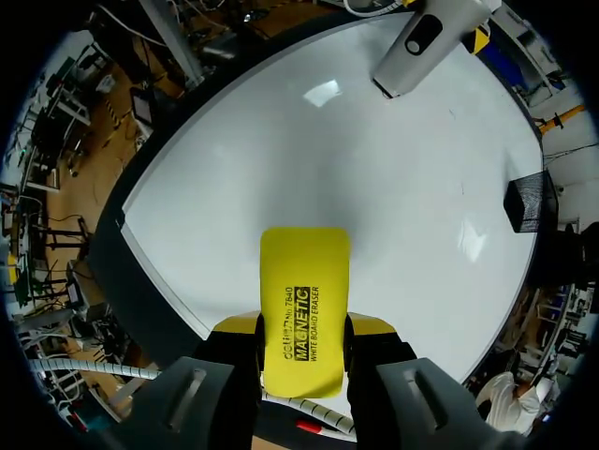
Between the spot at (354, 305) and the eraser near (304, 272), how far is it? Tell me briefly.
It comes to 118 mm.
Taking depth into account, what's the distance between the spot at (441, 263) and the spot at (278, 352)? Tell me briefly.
Around 202 mm.
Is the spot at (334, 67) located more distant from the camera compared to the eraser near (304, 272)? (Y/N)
Y.
